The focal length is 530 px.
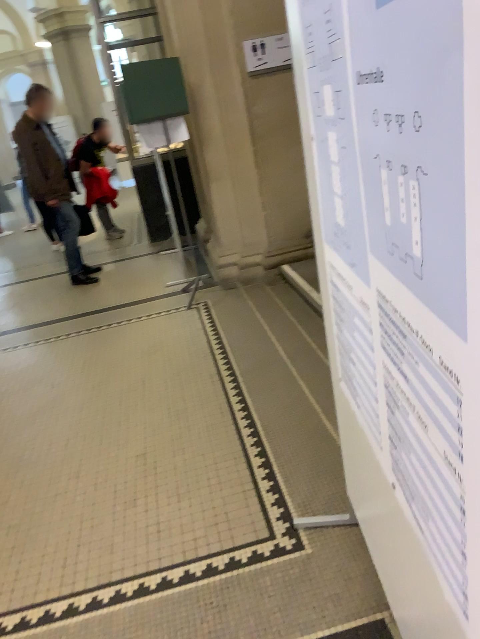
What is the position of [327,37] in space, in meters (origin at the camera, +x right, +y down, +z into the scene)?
(0.15, -0.48, 0.91)

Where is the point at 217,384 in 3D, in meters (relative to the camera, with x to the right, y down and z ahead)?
(-0.13, 0.38, 3.01)

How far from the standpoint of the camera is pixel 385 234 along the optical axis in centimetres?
79

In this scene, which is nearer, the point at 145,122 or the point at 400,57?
the point at 400,57

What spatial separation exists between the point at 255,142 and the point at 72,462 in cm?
276

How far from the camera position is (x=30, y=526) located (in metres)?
2.19

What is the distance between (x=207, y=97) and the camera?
4.17m

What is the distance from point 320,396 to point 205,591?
4.00ft

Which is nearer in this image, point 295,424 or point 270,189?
point 295,424

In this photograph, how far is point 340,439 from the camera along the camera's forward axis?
5.59 ft

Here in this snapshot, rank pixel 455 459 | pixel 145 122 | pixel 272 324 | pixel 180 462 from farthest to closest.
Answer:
pixel 145 122 > pixel 272 324 > pixel 180 462 > pixel 455 459

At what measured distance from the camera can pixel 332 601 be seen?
162cm

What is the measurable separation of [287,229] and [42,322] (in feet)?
7.23

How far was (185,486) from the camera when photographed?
2242mm

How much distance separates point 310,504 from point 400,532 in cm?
96

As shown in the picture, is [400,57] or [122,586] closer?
[400,57]

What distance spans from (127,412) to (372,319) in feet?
7.14

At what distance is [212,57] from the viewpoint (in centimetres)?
399

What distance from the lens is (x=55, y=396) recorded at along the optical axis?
324 centimetres

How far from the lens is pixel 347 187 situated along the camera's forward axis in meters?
0.98

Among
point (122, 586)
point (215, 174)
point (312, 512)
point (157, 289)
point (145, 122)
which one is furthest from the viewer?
point (157, 289)

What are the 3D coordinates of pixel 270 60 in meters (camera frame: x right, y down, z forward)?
(0.21, -1.88, 3.88)

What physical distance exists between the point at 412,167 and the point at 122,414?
2525 millimetres
